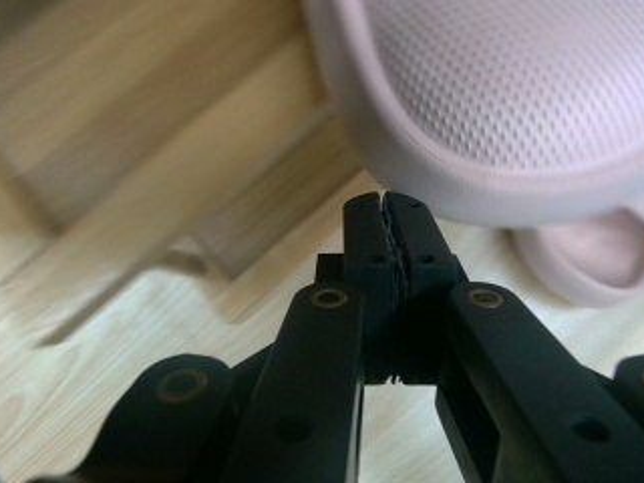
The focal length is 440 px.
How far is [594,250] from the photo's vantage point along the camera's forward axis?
287 millimetres

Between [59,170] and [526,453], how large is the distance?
134 mm

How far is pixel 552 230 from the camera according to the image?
0.292 meters

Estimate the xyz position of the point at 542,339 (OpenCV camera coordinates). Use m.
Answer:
(0.035, 0.015, 0.066)

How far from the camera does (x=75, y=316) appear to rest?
0.125m

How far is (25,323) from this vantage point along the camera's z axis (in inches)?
4.83

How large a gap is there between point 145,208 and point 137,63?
44 mm

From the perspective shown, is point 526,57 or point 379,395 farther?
point 379,395

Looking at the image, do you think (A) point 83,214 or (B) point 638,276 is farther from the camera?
(B) point 638,276

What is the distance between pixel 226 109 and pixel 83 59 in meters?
0.045

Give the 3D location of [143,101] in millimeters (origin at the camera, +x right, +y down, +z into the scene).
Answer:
(-52, -41, 131)

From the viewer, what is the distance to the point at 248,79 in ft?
0.434

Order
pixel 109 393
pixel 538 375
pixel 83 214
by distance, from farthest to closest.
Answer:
pixel 109 393
pixel 83 214
pixel 538 375

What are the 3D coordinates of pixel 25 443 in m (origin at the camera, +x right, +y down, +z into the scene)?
(-0.199, 0.137, 0.307)

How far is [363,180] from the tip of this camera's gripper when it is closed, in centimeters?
20.8

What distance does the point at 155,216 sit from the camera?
12.8cm

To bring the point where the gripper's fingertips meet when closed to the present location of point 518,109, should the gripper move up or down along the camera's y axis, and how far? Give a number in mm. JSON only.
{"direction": "up", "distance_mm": 42}

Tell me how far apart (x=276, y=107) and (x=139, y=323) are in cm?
23.5

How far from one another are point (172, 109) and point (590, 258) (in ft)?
0.918

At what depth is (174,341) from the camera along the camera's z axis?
0.310m

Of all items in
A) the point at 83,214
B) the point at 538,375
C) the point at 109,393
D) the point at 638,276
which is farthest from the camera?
the point at 109,393

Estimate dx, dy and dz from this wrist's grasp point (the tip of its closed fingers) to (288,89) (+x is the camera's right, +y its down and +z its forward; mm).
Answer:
(-28, -48, 22)

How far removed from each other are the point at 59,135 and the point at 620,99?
169 mm

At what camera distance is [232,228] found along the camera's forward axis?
314 mm

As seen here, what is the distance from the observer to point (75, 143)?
130 mm

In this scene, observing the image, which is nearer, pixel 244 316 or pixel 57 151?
pixel 57 151

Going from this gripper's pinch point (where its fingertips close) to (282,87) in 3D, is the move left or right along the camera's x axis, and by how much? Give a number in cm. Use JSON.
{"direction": "left", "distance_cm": 2.9}
